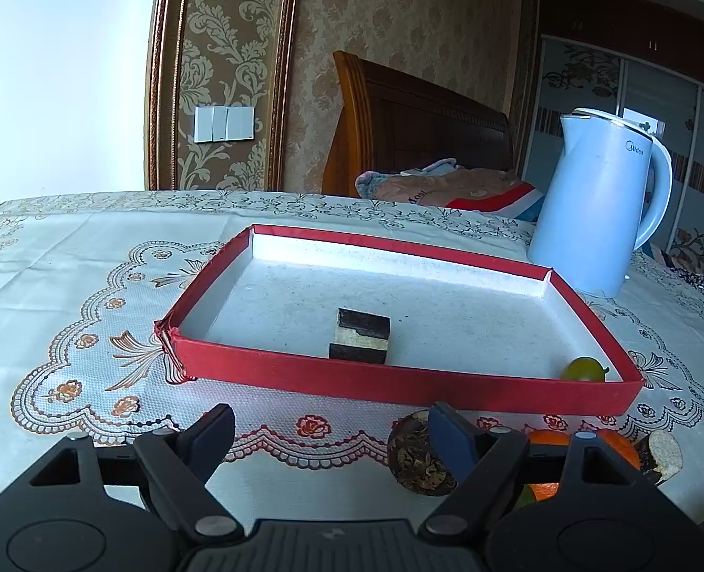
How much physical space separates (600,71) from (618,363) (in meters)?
3.81

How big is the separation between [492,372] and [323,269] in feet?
0.61

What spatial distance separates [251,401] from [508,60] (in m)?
2.99

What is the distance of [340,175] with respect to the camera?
1279 mm

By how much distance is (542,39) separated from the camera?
2.92m

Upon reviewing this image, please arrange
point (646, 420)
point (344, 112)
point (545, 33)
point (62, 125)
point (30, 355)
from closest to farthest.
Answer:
point (30, 355), point (646, 420), point (62, 125), point (344, 112), point (545, 33)

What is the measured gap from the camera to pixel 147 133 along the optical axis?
745 mm

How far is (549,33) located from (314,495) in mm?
4125

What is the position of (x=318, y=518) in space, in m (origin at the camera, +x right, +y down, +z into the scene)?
(-0.014, 0.103, 0.153)

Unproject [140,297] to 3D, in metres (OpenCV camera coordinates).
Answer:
(-0.176, 0.007, 0.294)

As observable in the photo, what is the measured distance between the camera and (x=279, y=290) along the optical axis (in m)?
0.33

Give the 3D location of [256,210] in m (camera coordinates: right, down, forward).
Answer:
(-0.136, -0.109, 0.545)

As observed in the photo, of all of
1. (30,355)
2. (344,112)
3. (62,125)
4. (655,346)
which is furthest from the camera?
(344,112)

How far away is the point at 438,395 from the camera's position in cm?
22.0

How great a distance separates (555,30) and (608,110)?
90.2cm

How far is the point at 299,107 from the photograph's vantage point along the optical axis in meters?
1.14

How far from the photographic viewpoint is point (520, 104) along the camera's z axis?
271.6 centimetres

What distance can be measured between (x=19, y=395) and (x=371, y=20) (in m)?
1.51

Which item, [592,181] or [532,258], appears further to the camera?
[532,258]

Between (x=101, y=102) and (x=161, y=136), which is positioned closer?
(x=101, y=102)

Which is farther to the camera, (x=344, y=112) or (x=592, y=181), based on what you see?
(x=344, y=112)

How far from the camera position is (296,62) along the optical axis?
1.05m

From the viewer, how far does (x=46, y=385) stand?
187mm
